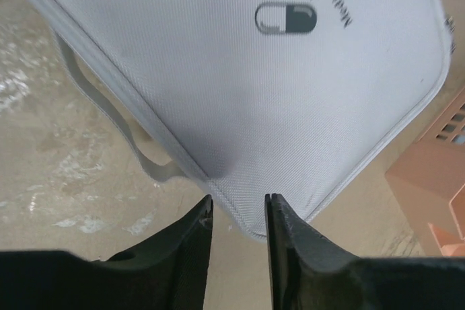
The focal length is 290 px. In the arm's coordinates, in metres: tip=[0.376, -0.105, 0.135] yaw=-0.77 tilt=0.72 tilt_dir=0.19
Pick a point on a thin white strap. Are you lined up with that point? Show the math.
Thin white strap: at (93, 94)
Spot straight below the gripper: (227, 183)
Offset right in the picture: about -0.067 m
Offset up in the picture: about 0.049 m
Picture right, in the arm's axes = (cos(yaw), sin(yaw)) = (cos(-0.77), sin(-0.77)) = (0.718, -0.696)
Picture up, in the arm's axes = (-sin(yaw), cos(yaw)) = (0.696, 0.718)
Move = offset right * picture right + offset up * picture up = -0.067 * (0.718, -0.696) + 0.049 * (0.696, 0.718) = (-0.014, 0.082) m
Target = tip + move = (0.376, -0.105) + (-0.014, 0.082) = (0.362, -0.023) m
Distance to move = sqrt((-0.014)^2 + 0.082^2) = 0.083 m
Lined up (within 0.02 m)? 0.083 >= 0.02, so no
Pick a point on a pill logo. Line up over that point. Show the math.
Pill logo: at (280, 17)
Spot straight below the gripper: (227, 183)
Offset right in the picture: about 0.035 m
Offset up in the picture: about 0.094 m
Picture right, in the arm's axes = (cos(yaw), sin(yaw)) = (cos(-0.77), sin(-0.77)) = (0.718, -0.696)
Picture up, in the arm's axes = (-sin(yaw), cos(yaw)) = (0.696, 0.718)
Move = offset right * picture right + offset up * picture up = 0.035 * (0.718, -0.696) + 0.094 * (0.696, 0.718) = (0.091, 0.043) m
Target = tip + move = (0.376, -0.105) + (0.091, 0.043) = (0.467, -0.062) m
Distance to move = sqrt(0.091^2 + 0.043^2) = 0.101 m
Lined up before moving (within 0.02 m)? 0.101 >= 0.02, so no
